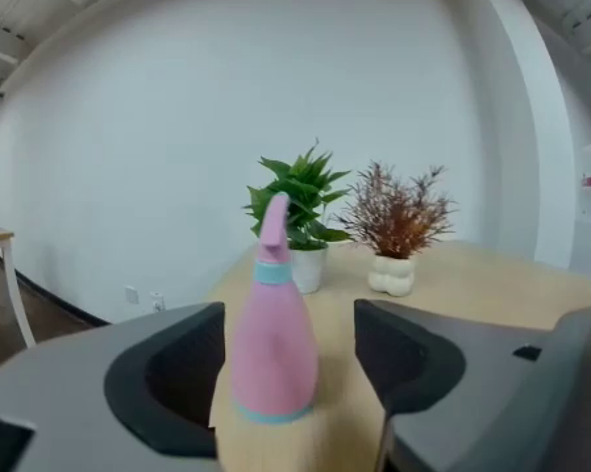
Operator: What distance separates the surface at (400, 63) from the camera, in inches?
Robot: 27.7 inches
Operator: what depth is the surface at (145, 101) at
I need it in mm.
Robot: 725 millimetres
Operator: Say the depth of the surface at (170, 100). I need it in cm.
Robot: 72.8 centimetres
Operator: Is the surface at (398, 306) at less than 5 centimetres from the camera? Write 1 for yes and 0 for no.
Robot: 0
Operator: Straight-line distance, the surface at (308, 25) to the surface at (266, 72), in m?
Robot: 0.359 metres
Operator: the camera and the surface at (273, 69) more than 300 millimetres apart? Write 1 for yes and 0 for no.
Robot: 1
